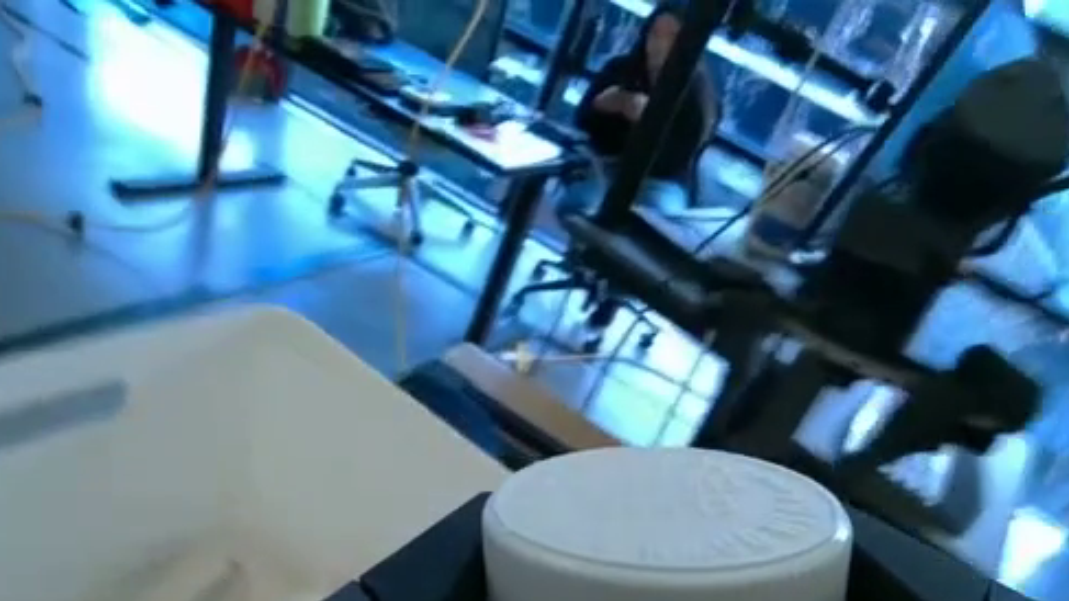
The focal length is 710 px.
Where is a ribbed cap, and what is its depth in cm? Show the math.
Pixel: (668, 527)
Edges: (488, 597), (844, 597)
Size in pixels = 844 - 488 = 356 px
True size ≈ 4.0 cm
Depth = focal length · true size / size in pixels = 710 · 4.0 / 356 = 8.0 cm
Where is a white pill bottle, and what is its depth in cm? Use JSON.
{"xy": [668, 575], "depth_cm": 7.3}
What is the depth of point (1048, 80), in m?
0.388
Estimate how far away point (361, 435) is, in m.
0.476
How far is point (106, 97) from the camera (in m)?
3.036
